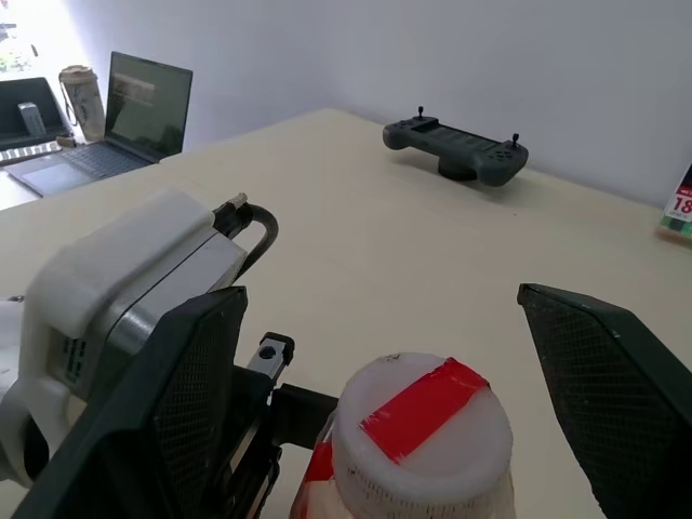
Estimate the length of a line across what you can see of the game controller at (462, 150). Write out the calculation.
Physical span ≈ 21.3 cm
Endpoints: (384, 128), (521, 167)
Span in pixels = √((521 - 384)² + (167 - 128)²) = 142 px
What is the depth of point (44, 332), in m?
0.103
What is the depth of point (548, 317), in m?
0.091
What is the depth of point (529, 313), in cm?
10.0
